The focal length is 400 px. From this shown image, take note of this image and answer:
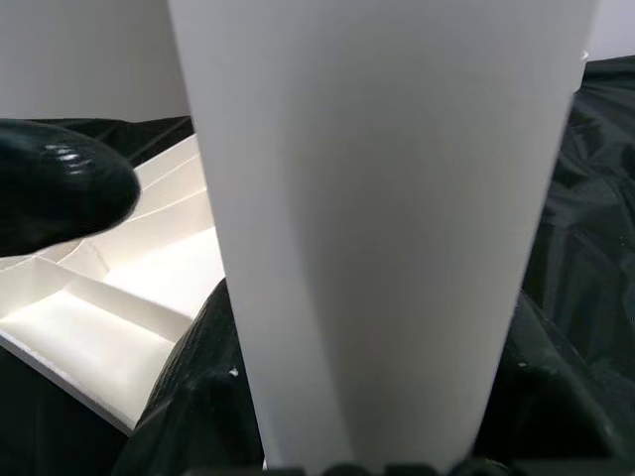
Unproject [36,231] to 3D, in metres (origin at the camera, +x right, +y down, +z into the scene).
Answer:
(-0.053, 0.000, 0.074)

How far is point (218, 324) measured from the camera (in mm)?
65

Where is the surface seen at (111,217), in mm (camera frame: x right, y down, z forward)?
(-39, -3, 75)

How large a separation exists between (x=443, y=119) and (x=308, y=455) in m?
0.05

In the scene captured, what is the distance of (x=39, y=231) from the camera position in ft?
0.24

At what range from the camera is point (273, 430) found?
63mm

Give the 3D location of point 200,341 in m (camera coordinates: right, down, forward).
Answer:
(-0.019, 0.017, 0.063)

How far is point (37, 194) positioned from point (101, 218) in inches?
0.42

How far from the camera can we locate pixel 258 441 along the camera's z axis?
0.210ft

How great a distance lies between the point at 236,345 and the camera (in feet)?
0.20

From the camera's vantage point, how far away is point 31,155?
0.07 m

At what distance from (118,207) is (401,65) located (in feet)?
0.19

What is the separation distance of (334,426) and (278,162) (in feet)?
0.13

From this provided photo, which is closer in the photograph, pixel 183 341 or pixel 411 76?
pixel 411 76

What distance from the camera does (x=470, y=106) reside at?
46 mm

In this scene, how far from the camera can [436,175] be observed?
5.0cm

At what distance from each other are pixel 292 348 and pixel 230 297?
11mm

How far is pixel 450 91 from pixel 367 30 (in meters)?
0.01

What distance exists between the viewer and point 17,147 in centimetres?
6.7

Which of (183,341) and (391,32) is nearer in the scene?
(391,32)
